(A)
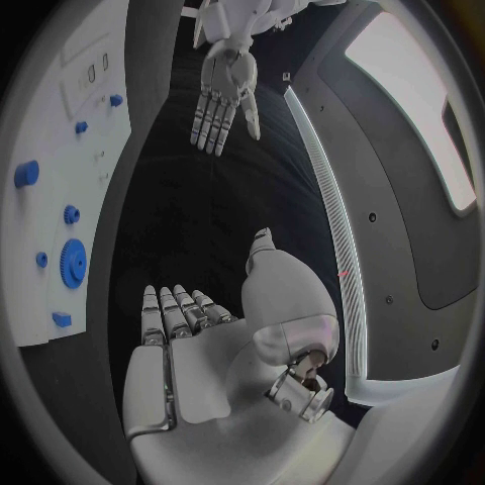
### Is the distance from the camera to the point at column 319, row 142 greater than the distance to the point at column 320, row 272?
Yes

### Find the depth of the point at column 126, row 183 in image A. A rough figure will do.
The point at column 126, row 183 in image A is at a depth of 0.3 m.

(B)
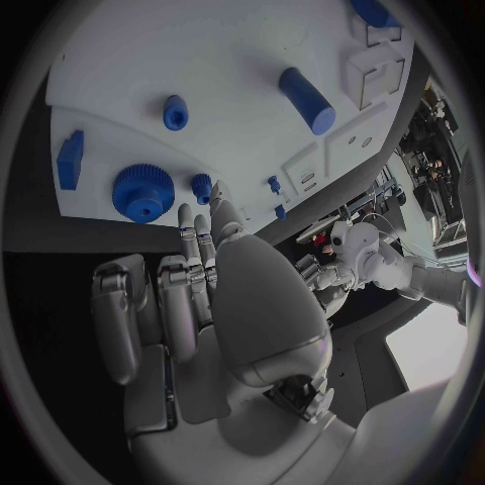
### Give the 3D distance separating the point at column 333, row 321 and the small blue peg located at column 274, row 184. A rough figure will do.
The straight-line distance between the point at column 333, row 321 and the small blue peg located at column 274, row 184 is 3.1 m.

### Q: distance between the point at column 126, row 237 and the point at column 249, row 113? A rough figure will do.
Straight-line distance, the point at column 126, row 237 to the point at column 249, row 113: 0.2 m.

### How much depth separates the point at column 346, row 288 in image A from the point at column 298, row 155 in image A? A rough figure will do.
Measured from the camera, the point at column 298, row 155 in image A sits behind the point at column 346, row 288 in image A by 0.3 m.

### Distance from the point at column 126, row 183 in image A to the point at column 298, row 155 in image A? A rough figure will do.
The 3D distance between the point at column 298, row 155 in image A and the point at column 126, row 183 in image A comes to 1.5 m.

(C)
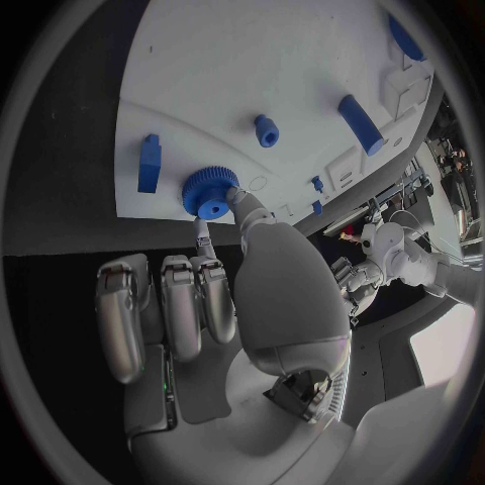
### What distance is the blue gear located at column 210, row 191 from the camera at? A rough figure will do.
By my estimate, the blue gear located at column 210, row 191 is 0.1 m from the camera.

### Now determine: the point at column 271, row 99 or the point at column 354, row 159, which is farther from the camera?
Between the point at column 354, row 159 and the point at column 271, row 99, the one that lies farther from the camera is the point at column 354, row 159.

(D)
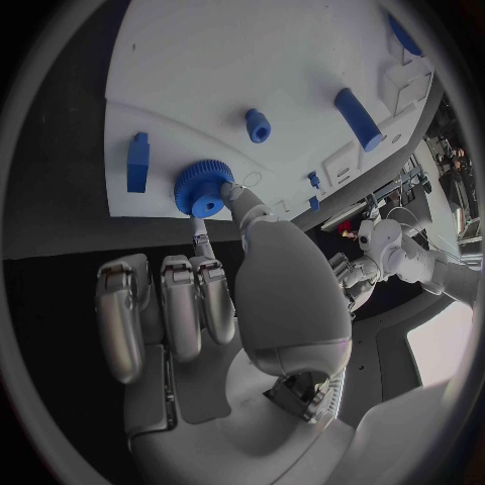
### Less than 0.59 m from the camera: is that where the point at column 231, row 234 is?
Yes

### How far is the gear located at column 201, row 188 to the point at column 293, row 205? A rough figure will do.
The distance from the gear located at column 201, row 188 to the point at column 293, row 205 is 0.2 m.

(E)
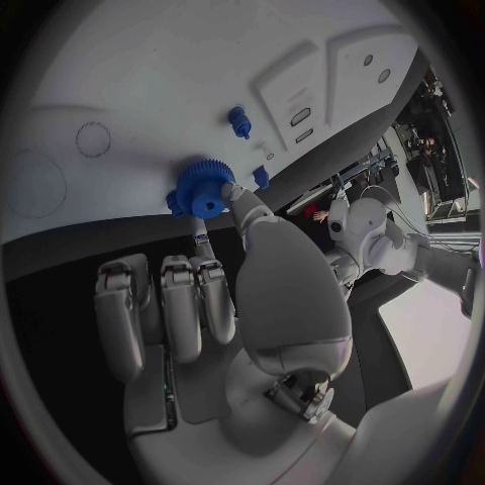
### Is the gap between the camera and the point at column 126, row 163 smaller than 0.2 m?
Yes

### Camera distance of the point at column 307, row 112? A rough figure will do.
The range from the camera to the point at column 307, row 112 is 0.1 m.

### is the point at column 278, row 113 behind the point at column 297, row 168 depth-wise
No

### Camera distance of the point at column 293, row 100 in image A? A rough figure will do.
The point at column 293, row 100 in image A appears at a camera distance of 1.7 m.

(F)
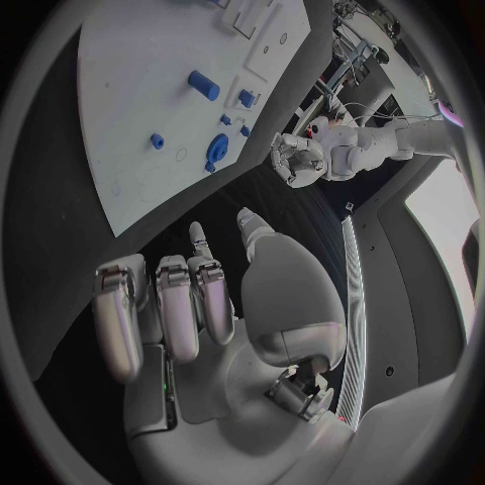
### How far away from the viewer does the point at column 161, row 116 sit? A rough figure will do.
Relative to the camera, the point at column 161, row 116 sits at a depth of 0.1 m.

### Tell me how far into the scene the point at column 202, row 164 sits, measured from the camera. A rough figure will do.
In camera coordinates, the point at column 202, row 164 has a depth of 0.3 m.

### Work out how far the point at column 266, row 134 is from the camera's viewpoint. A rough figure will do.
In this image, the depth of the point at column 266, row 134 is roughly 0.5 m.

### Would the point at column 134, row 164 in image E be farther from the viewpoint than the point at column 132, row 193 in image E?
No

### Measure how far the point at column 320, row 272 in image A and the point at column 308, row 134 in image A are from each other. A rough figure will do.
In the real scene, the point at column 320, row 272 in image A and the point at column 308, row 134 in image A are separated by 1.4 m, point to point.

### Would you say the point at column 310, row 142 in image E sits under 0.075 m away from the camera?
No

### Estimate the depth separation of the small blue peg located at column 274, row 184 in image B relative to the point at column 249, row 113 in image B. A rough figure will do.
The small blue peg located at column 274, row 184 in image B sits deeper in the scene than the point at column 249, row 113 in image B, by 0.1 m.

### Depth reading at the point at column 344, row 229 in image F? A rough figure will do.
The distance between the lens and the point at column 344, row 229 in image F is 2.0 m.

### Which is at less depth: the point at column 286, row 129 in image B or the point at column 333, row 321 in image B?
Between the point at column 333, row 321 in image B and the point at column 286, row 129 in image B, the nearer to the camera turns out to be the point at column 286, row 129 in image B.

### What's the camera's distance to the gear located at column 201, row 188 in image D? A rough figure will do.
By my estimate, the gear located at column 201, row 188 in image D is 0.1 m from the camera.

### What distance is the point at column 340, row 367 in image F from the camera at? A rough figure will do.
The distance between the lens and the point at column 340, row 367 in image F is 0.7 m.

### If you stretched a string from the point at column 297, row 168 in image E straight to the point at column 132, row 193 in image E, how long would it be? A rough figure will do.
The point at column 132, row 193 in image E lies at a distance from the point at column 297, row 168 in image E of about 0.3 m.

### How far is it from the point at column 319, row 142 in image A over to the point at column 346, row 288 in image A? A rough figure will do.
The distance separating the point at column 319, row 142 in image A and the point at column 346, row 288 in image A is roughly 1.3 m.

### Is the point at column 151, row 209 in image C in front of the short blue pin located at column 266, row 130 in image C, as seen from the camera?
No

